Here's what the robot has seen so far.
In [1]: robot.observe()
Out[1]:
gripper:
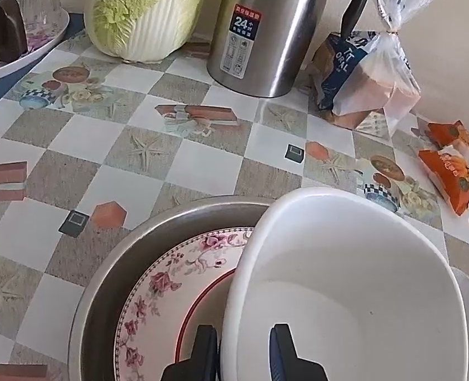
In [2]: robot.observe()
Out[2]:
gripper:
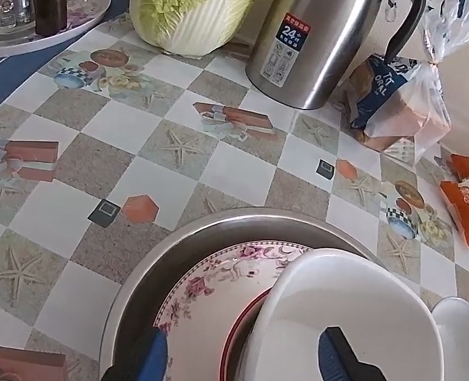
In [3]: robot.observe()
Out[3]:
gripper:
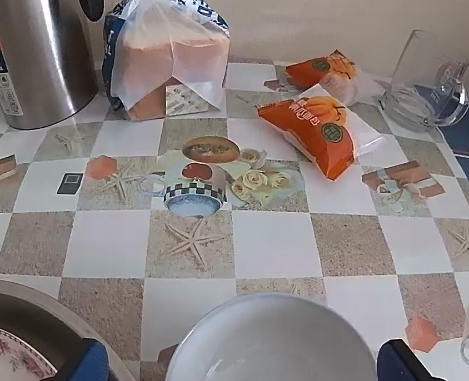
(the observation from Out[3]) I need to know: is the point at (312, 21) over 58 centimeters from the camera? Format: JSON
{"value": false}

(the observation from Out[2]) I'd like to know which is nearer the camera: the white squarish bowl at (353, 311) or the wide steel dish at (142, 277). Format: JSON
{"value": "white squarish bowl"}

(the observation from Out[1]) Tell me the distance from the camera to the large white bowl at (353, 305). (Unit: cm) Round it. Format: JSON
{"value_cm": 16}

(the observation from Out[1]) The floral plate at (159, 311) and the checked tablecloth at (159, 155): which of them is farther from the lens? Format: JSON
{"value": "checked tablecloth"}

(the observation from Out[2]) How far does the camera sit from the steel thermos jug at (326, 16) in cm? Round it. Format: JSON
{"value_cm": 35}

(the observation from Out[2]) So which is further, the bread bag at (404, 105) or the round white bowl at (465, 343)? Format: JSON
{"value": "bread bag"}

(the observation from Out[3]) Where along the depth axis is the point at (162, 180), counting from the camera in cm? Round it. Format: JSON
{"value_cm": 30}

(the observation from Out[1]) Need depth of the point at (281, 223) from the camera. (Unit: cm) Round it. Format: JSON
{"value_cm": 12}

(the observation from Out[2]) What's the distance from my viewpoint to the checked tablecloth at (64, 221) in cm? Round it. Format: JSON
{"value_cm": 26}

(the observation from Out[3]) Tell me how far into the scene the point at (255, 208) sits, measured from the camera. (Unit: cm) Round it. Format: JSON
{"value_cm": 28}

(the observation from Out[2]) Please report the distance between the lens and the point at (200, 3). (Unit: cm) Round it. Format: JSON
{"value_cm": 36}

